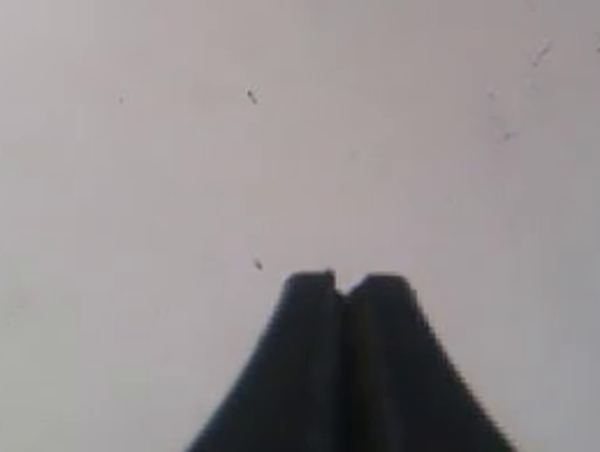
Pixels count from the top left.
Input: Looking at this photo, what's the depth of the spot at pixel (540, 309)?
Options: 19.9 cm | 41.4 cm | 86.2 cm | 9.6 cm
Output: 41.4 cm
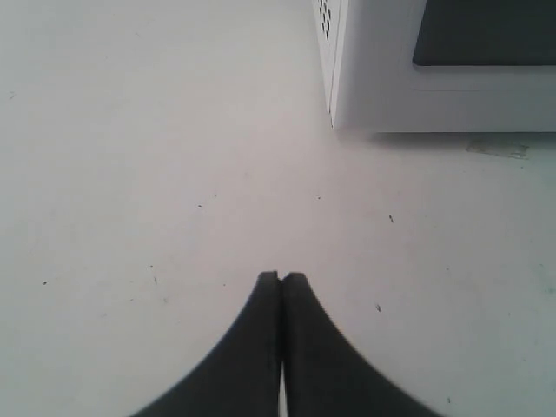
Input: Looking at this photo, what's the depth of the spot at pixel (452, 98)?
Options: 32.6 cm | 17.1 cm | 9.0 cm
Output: 32.6 cm
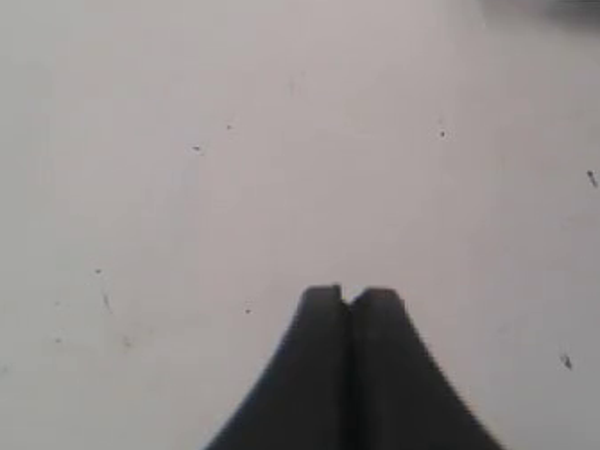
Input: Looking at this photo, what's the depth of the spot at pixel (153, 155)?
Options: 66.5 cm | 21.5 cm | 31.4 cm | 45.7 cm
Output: 31.4 cm
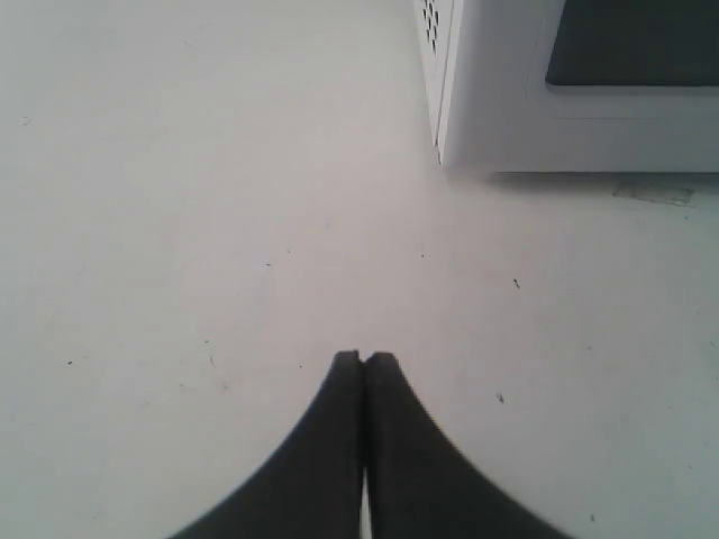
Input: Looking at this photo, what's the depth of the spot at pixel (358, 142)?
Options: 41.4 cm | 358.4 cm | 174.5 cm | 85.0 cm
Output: 41.4 cm
